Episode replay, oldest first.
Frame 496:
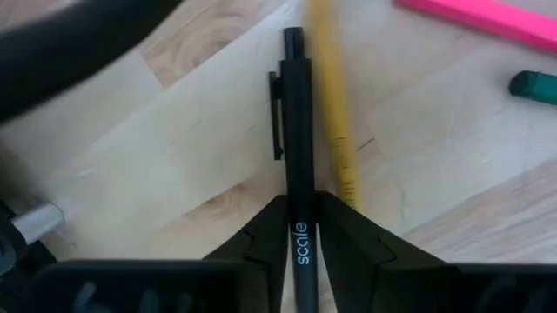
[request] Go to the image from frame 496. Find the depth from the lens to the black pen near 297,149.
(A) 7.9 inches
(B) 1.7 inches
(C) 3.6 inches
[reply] (C) 3.6 inches
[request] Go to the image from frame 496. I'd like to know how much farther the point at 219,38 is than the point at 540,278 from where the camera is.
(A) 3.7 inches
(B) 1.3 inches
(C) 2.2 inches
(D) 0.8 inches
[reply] (C) 2.2 inches
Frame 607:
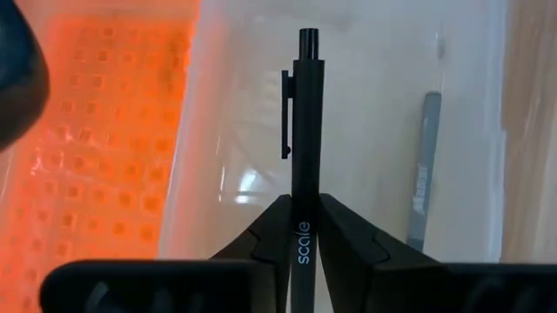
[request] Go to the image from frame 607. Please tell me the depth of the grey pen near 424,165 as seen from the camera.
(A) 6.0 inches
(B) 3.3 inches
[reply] (A) 6.0 inches
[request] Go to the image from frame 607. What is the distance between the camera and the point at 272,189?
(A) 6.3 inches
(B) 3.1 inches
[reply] (A) 6.3 inches
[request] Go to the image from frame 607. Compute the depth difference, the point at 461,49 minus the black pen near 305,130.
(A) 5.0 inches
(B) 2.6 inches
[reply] (B) 2.6 inches
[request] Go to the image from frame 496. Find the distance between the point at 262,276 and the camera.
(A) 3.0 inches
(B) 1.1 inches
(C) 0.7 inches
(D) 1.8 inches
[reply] (D) 1.8 inches
